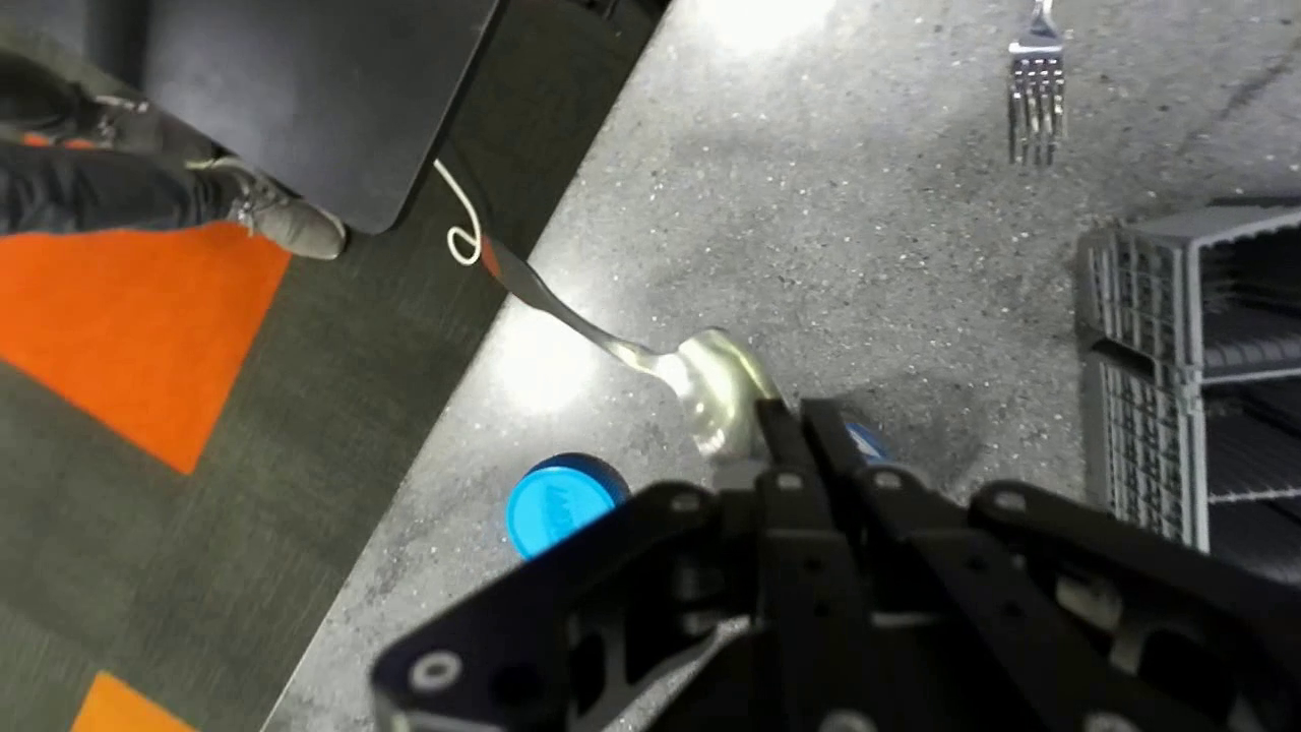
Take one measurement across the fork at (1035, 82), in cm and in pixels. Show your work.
True size: about 2.7 cm
Endpoints: (1009, 82), (1064, 82)
Size in the image = 1064 - 1009 = 55 px
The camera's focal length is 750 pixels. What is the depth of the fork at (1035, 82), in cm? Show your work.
Depth = focal length * true size / size in the image = 750 * 2.7 / 55 = 36.8 cm
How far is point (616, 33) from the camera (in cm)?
120.6
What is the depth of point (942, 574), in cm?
9.5
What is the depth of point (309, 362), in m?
1.49
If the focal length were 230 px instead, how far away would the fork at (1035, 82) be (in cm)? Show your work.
Depth = focal length * true size / size in the image = 230 * 2.7 / 55 = 11.3 cm
